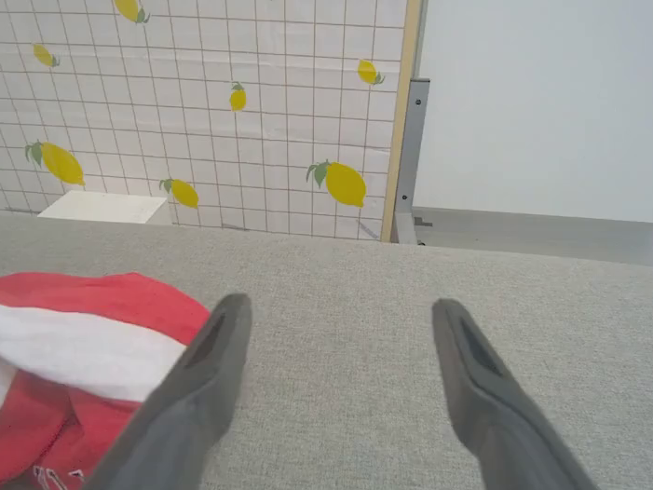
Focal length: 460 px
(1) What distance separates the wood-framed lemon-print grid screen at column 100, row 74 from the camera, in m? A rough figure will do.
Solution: About 0.86 metres
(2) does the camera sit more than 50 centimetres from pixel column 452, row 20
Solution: Yes
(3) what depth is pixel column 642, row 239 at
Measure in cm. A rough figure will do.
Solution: About 115 centimetres
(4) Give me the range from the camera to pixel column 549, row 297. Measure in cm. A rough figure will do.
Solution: About 37 centimetres
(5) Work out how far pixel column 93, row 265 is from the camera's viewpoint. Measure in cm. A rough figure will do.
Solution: About 37 centimetres
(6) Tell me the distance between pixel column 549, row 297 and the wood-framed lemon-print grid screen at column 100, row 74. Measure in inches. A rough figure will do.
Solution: About 34 inches
